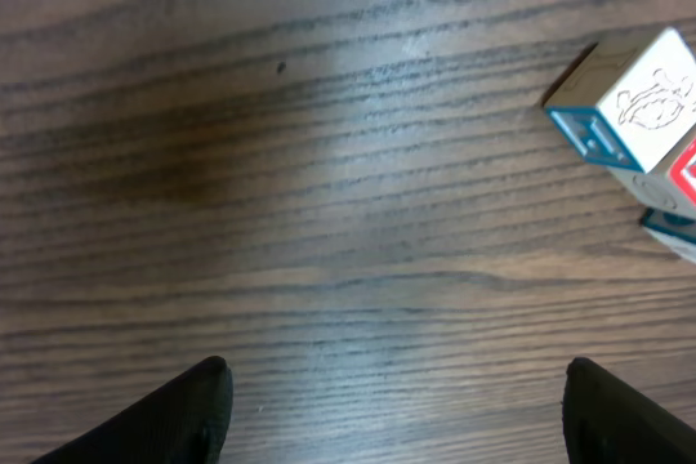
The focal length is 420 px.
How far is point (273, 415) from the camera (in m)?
0.159
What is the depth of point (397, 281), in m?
0.154
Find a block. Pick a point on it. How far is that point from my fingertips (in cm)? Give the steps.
Where the fingertips would meet: at (386, 380), depth ≈ 9.5 cm
Block: at (634, 97), depth ≈ 12.0 cm
Ahead = object depth - fingertip depth = 12.0 - 9.5 = 2.5 cm
Right of the fingertips ≈ 7.2 cm
Down from the fingertips ≈ -7.3 cm
Distance = √(ahead² + right² + down²) = √(2.5² + 7.2² + (-7.3)²) = 10.6 cm
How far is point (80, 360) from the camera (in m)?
0.138
